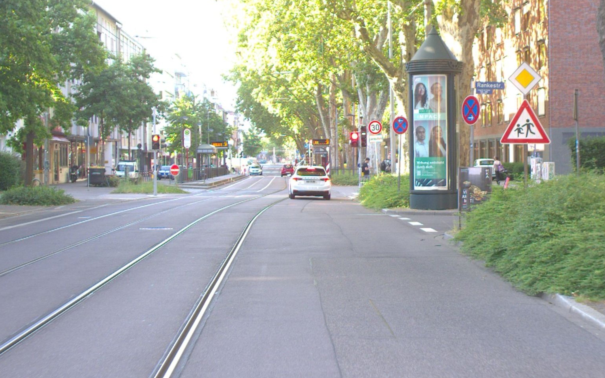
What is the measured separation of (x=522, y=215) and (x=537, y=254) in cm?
318

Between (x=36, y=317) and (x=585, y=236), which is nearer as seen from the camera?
(x=36, y=317)

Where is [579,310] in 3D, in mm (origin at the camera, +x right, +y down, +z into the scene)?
(2941, 1280, 14324)

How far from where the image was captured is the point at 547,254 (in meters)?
16.3

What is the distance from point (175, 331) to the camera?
1207 centimetres

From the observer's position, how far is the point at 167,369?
393 inches

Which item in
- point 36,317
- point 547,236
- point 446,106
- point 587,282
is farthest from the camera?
point 446,106

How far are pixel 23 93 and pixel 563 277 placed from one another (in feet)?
108

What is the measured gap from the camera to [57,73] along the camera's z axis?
5704 cm

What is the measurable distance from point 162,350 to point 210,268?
8.29m

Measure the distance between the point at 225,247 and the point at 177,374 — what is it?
1430 cm

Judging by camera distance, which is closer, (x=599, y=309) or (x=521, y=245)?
(x=599, y=309)

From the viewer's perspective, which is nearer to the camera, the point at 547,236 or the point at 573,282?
the point at 573,282

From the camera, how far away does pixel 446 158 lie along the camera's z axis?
3976 cm

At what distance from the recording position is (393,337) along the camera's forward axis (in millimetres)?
11891

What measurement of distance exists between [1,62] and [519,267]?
3334 centimetres

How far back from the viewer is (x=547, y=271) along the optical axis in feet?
52.7

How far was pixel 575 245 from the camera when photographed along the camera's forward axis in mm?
15847

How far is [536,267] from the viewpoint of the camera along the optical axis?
16768mm

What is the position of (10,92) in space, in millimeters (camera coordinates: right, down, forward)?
(-9229, -3023, 42847)

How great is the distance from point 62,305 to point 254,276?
387cm

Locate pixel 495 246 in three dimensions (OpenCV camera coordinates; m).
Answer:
(2.84, 0.84, 19.97)

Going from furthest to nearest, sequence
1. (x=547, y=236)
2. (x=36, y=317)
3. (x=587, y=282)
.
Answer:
(x=547, y=236) > (x=587, y=282) > (x=36, y=317)
